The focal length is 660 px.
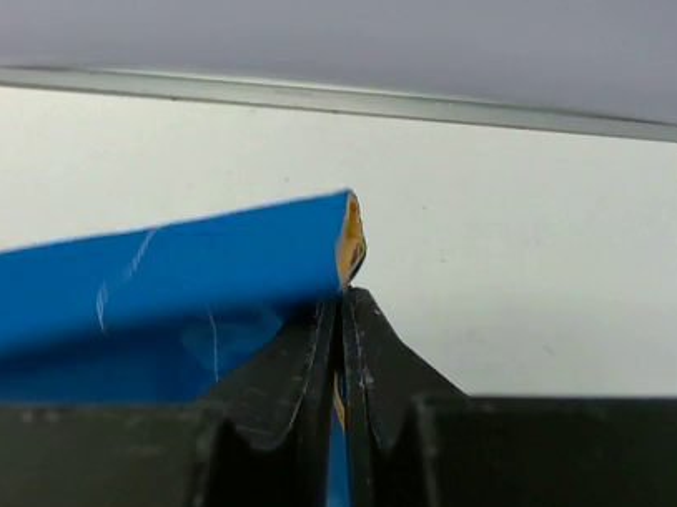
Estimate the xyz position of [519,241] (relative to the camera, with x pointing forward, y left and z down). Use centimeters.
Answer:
(62.1, -17.1, -1.2)

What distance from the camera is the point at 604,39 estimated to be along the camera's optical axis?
0.610 meters

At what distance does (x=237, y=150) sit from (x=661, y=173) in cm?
43.4

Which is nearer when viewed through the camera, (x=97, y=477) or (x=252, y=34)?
(x=97, y=477)

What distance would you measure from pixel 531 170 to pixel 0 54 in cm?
61.8

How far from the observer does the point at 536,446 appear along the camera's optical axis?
33mm

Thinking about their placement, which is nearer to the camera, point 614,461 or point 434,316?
point 614,461

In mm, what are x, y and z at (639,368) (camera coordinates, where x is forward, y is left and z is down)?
(559, -254, 96)

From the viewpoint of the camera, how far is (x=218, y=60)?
711 mm

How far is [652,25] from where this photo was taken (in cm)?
58.8

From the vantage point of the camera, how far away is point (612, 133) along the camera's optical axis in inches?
26.89

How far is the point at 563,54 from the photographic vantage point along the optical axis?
63.4 cm

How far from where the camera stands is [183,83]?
73.6 centimetres

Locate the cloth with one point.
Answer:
(95, 293)

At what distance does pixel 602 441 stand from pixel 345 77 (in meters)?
0.704

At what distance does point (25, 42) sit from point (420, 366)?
775mm

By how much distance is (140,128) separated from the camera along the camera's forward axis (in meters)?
0.709

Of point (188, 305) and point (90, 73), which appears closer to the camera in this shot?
point (188, 305)
